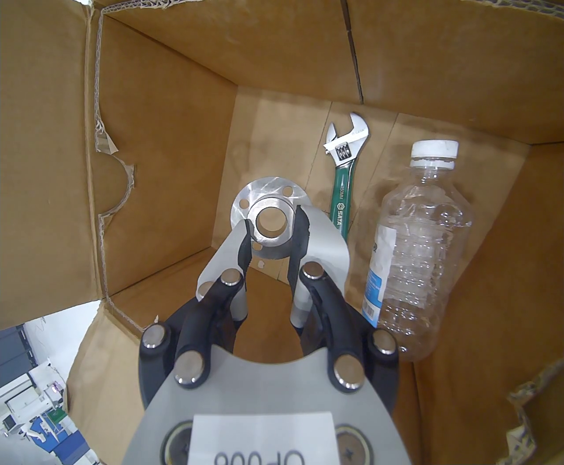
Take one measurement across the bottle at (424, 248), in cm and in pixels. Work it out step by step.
Physical size ≈ 6.2 cm
Endpoints: (375, 234), (459, 259)
Apparent size = √((459 - 375)² + (259 - 234)²) = 88 px
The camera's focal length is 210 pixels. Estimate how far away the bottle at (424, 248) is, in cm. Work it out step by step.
Depth = focal length × physical size / apparent size = 210 × 6.2 / 88 = 14.8 cm
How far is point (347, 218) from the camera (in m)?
0.221
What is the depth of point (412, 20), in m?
0.070
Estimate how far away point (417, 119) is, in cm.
17.6
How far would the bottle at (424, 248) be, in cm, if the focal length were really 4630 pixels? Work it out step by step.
Depth = focal length × physical size / apparent size = 4630 × 6.2 / 88 = 326.2 cm
